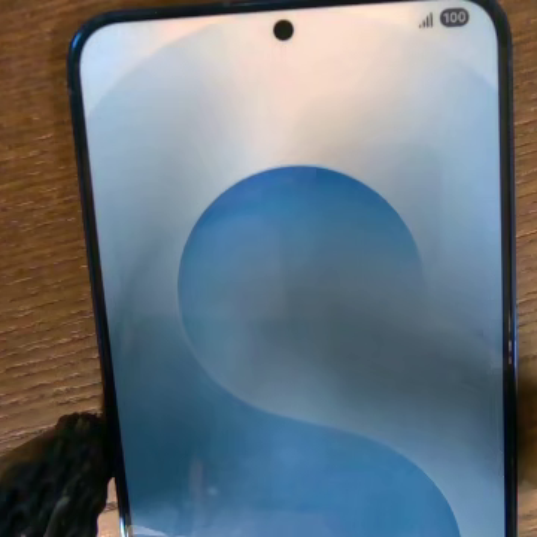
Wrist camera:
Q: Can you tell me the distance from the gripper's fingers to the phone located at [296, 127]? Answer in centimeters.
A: 5.9 cm.
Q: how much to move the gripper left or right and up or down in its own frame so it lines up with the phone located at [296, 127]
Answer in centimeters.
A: Left: 0.6 cm / up: 5.8 cm.
